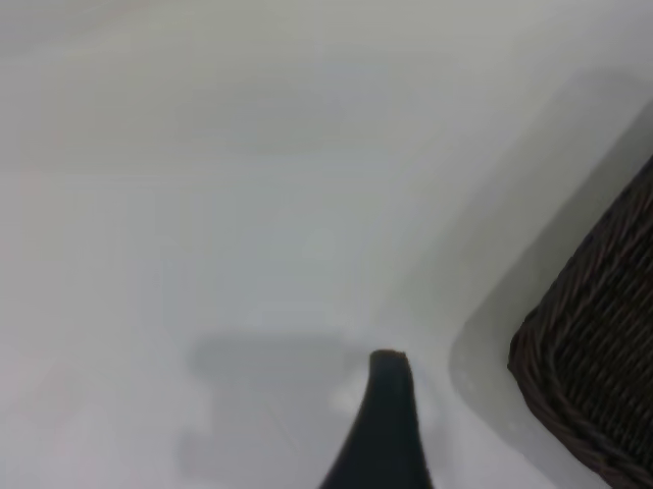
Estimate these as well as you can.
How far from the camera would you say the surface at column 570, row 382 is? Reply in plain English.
The surface at column 570, row 382 sits about 15.3 in away.
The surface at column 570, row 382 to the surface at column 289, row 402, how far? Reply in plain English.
approx 6.8 in
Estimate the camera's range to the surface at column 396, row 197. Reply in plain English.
Approximately 16.7 in.
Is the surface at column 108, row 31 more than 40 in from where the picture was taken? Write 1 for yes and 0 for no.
0
